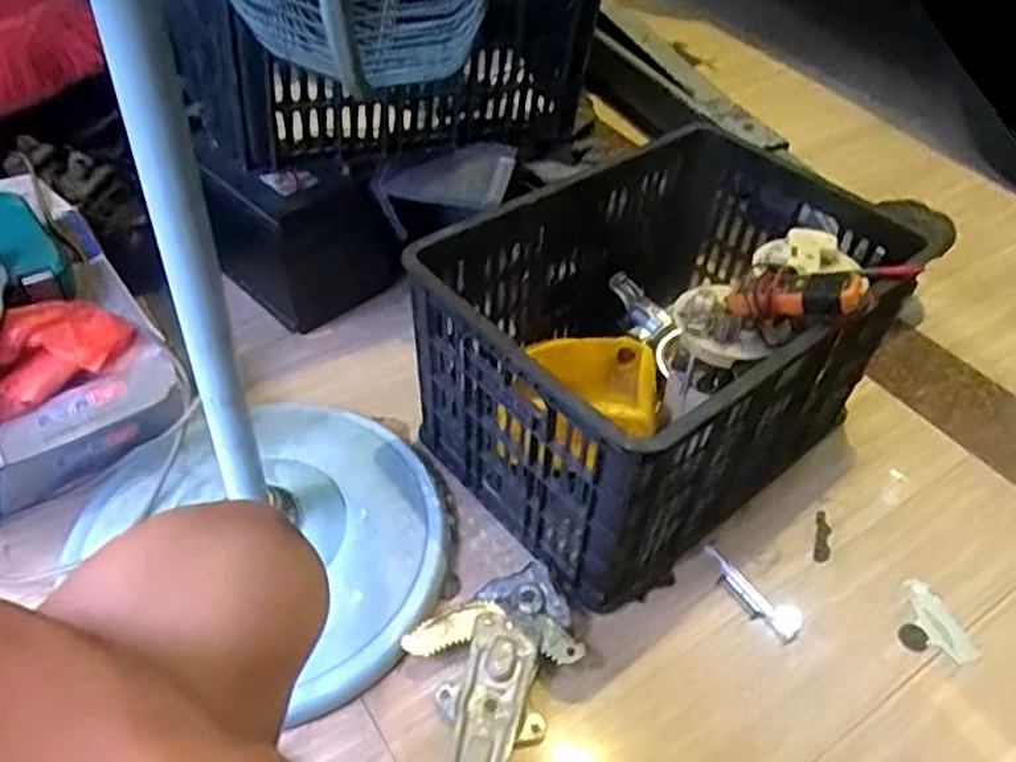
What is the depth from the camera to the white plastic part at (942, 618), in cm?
82.3
